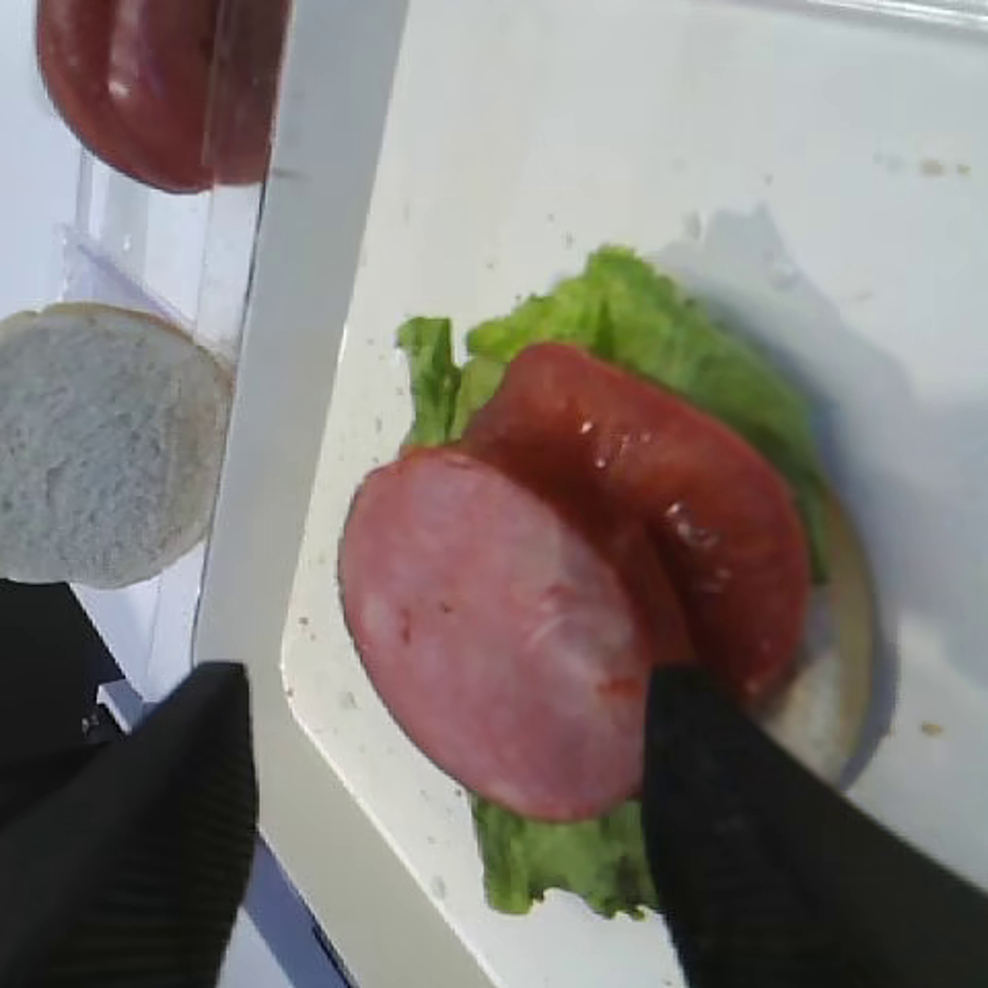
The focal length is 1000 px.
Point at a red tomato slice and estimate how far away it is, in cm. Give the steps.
Pixel: (571, 422)
Endpoints: (513, 360), (803, 626)
Size in pixels = sqrt((803 - 513)^2 + (626 - 360)^2) = 394 px
True size ≈ 5.6 cm
Depth = focal length * true size / size in pixels = 1000 * 5.6 / 394 = 14.2 cm
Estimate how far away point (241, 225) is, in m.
0.30
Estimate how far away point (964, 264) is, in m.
0.14
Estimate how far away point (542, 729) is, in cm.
15.0
